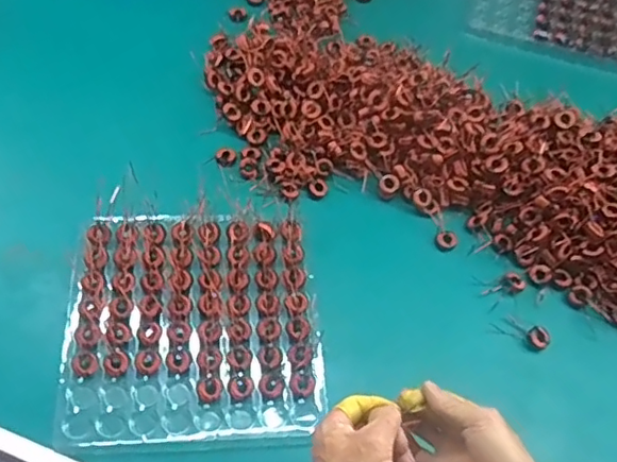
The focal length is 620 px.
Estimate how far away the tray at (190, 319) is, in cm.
73.0
